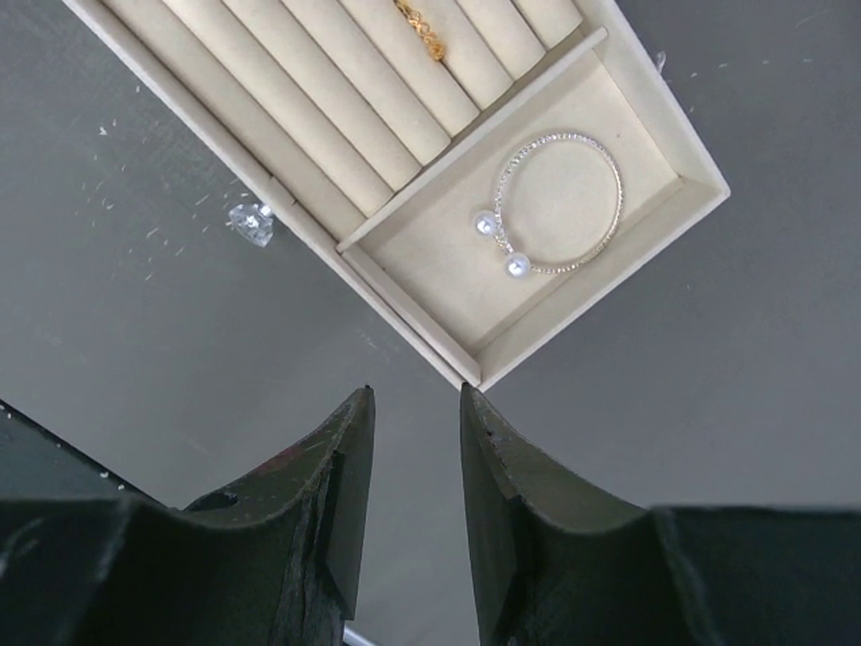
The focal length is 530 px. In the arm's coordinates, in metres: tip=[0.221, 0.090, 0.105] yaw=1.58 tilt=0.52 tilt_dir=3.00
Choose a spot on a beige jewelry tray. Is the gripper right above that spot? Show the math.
Beige jewelry tray: at (417, 261)
Where the gripper would land: (404, 316)
Error right in the picture: about 0.007 m
Error up in the picture: about 0.018 m
Picture right, in the arm's axes = (cos(yaw), sin(yaw)) = (cos(1.58), sin(1.58)) = (-0.009, 1.000)
Picture up, in the arm's axes = (-sin(yaw), cos(yaw)) = (-1.000, -0.009)
Move = error right * picture right + error up * picture up = 0.007 * (-0.009, 1.000) + 0.018 * (-1.000, -0.009) = (-0.018, 0.007) m
Goal = tip + move = (0.221, 0.090) + (-0.018, 0.007) = (0.203, 0.097) m
Distance to move = sqrt((-0.018)^2 + 0.007^2) = 0.019 m
Lined up (within 0.02 m)? 0.019 < 0.02, so yes
